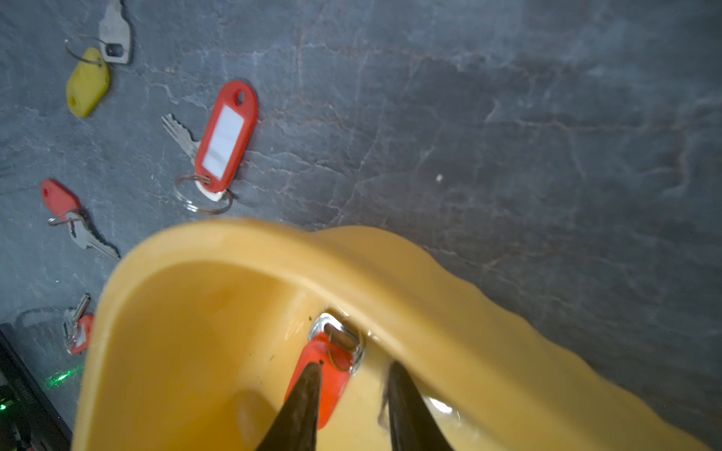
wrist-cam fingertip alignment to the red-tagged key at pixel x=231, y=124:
2 in left; 3 in up
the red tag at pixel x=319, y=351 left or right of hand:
left
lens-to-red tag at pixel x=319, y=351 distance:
4 in
